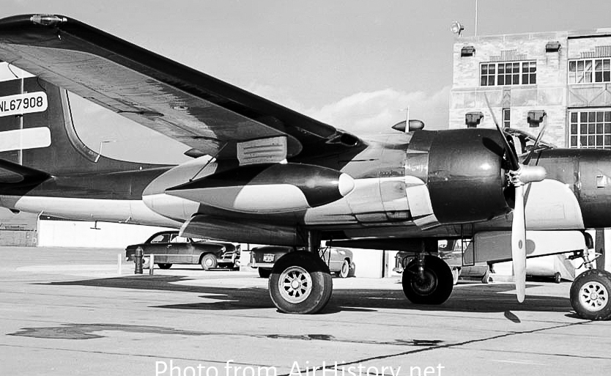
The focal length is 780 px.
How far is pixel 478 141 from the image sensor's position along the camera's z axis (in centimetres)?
1261

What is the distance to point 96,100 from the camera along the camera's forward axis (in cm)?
1383

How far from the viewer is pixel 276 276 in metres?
13.8

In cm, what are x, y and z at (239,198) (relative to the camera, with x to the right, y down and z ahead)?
(-113, 19, 1345)

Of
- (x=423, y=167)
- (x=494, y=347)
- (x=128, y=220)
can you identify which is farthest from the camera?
(x=128, y=220)

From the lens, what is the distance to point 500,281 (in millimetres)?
31918

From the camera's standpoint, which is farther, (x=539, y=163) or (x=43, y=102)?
(x=43, y=102)

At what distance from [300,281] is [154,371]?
20.9ft

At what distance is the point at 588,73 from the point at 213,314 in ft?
126

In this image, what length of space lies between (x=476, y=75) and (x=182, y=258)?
74.1ft

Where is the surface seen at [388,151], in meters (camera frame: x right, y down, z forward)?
(1.40, -0.62, 13.24)

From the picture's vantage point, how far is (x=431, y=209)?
1272 centimetres

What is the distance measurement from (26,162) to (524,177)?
12126mm

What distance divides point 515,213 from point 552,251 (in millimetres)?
2492

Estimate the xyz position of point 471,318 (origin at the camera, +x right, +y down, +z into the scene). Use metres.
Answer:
(2.86, 2.25, 13.55)

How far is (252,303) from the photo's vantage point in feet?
52.5

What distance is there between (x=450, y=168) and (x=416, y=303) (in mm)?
5135

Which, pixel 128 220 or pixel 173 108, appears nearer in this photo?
pixel 173 108

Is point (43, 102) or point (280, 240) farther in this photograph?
point (43, 102)

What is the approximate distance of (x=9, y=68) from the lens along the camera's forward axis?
1970cm

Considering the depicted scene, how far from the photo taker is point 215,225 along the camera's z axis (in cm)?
1436

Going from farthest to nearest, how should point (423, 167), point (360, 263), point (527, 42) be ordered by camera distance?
1. point (527, 42)
2. point (360, 263)
3. point (423, 167)

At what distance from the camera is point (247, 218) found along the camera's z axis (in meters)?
14.2
